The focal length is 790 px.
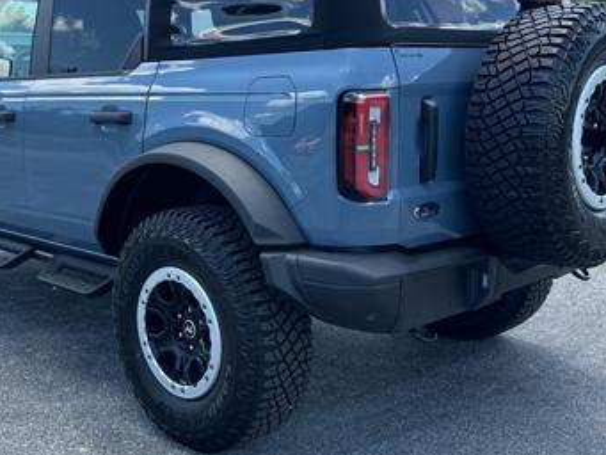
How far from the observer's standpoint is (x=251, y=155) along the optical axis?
2.77 metres

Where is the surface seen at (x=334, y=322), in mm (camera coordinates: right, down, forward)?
(103, 317, 2673)

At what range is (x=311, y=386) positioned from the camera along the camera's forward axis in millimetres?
3643

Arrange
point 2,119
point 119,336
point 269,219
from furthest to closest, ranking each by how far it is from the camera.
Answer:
point 2,119 > point 119,336 > point 269,219

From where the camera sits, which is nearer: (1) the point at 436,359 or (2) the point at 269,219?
(2) the point at 269,219

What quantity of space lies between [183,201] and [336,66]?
3.53 ft

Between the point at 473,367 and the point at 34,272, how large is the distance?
10.4 ft

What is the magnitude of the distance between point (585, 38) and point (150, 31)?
1686 millimetres

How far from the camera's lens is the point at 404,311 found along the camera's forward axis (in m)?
2.63

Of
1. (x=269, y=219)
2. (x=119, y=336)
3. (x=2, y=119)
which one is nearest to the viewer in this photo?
(x=269, y=219)

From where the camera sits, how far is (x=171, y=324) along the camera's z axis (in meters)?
3.06

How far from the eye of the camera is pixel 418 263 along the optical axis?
269cm

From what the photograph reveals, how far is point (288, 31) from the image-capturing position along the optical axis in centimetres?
279

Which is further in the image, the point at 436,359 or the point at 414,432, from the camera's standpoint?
the point at 436,359

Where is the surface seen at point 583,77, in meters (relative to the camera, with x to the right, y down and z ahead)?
(0.94, -0.51, 2.73)

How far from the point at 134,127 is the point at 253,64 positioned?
0.68 meters

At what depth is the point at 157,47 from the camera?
322 centimetres

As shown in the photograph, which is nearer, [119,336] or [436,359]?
[119,336]

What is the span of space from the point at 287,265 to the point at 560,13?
128 centimetres

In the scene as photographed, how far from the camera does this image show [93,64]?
140 inches

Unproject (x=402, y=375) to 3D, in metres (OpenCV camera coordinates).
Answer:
(0.46, 0.70, 3.80)

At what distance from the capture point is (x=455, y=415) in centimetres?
340

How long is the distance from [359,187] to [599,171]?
0.98 m
